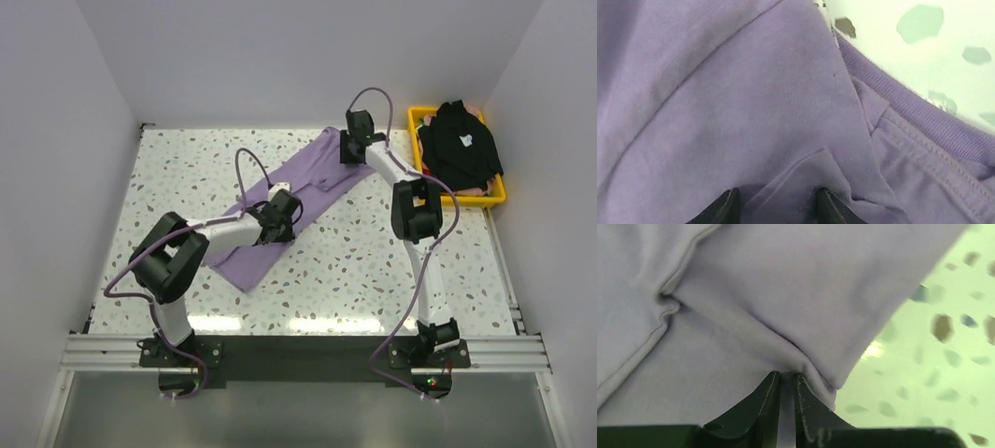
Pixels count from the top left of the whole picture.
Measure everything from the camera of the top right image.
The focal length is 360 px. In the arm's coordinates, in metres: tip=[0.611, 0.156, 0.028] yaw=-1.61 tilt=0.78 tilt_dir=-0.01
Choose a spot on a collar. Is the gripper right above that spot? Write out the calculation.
Collar: pixel (954, 157)
Going straight down, the gripper lands at: (777, 196)
Offset right in the image ≈ 0.074 m
Offset up in the image ≈ 0.016 m
Image right, in the arm's axes = (cos(yaw), sin(yaw)) = (cos(-1.61), sin(-1.61)) = (-0.039, -0.999)
Image up, in the arm's axes = (-sin(yaw), cos(yaw)) = (0.999, -0.039)
Move = offset right × image right + offset up × image up = 0.074 × (-0.039, -0.999) + 0.016 × (0.999, -0.039) = (0.013, -0.075) m
Target = tip + move = (0.611, 0.156) + (0.013, -0.075) = (0.624, 0.081) m
Distance to move = √(0.013² + (-0.075)²) = 0.076 m
Lined up (within 0.02 m)? 0.076 ≥ 0.02, so no
